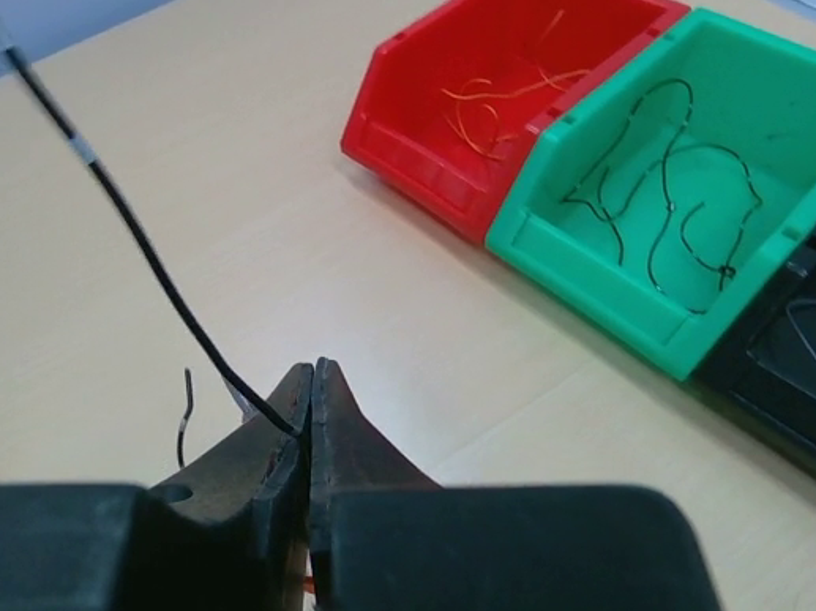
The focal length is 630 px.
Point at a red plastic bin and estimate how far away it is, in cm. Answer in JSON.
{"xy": [543, 29], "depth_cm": 43.1}
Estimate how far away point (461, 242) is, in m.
0.38
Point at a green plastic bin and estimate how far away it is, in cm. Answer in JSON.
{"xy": [652, 210], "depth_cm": 36.8}
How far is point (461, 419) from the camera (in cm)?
31.4
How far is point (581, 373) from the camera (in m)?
0.32
